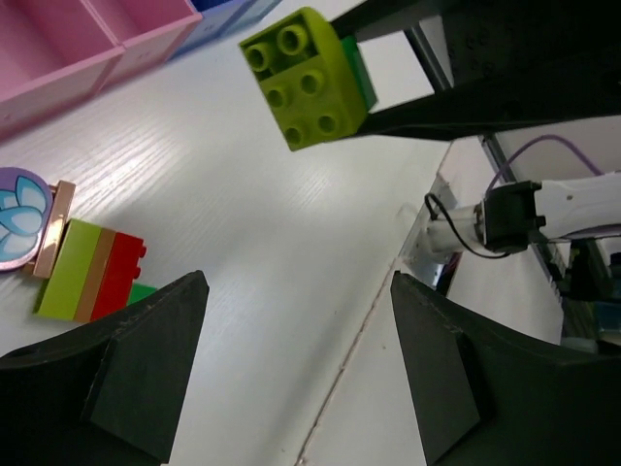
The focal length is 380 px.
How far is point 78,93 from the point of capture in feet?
0.862

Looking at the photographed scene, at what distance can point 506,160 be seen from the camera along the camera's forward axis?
0.902 metres

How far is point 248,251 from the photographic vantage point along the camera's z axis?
1.215ft

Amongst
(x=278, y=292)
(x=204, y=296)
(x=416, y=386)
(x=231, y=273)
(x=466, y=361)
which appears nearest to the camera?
(x=466, y=361)

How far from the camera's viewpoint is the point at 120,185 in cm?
29.8

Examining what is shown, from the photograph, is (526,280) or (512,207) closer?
(512,207)

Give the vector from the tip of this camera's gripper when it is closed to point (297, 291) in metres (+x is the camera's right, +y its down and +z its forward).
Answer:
(-0.011, 0.043, 0.256)

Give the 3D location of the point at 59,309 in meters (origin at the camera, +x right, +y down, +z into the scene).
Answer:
(-0.157, 0.047, 0.232)

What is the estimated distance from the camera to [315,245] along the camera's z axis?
43.4 cm

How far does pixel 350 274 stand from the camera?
0.467m

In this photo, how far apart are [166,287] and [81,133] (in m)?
0.225

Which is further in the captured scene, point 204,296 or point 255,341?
point 255,341

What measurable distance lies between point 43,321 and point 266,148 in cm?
25.1

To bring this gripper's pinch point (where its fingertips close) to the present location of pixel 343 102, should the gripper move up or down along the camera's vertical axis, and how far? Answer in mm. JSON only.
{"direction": "up", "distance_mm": 68}

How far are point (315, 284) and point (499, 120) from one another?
0.304 m

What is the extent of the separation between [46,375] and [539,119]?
160 mm

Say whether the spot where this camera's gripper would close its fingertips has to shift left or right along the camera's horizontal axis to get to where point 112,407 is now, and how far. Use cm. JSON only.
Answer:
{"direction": "left", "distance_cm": 3.7}

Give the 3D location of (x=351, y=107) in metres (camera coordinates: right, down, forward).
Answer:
(0.015, -0.050, 0.149)

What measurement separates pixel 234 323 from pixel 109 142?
0.607 feet

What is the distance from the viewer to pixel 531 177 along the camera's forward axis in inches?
37.17

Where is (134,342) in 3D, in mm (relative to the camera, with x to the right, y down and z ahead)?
(-44, 26, 92)

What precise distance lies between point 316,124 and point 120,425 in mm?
114

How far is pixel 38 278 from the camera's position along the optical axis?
252 millimetres

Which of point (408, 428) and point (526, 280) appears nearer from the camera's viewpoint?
point (408, 428)

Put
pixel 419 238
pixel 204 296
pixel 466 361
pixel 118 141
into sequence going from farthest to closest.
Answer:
1. pixel 419 238
2. pixel 118 141
3. pixel 204 296
4. pixel 466 361

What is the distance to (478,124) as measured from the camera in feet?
0.499

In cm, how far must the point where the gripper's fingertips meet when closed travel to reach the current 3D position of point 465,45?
14.0
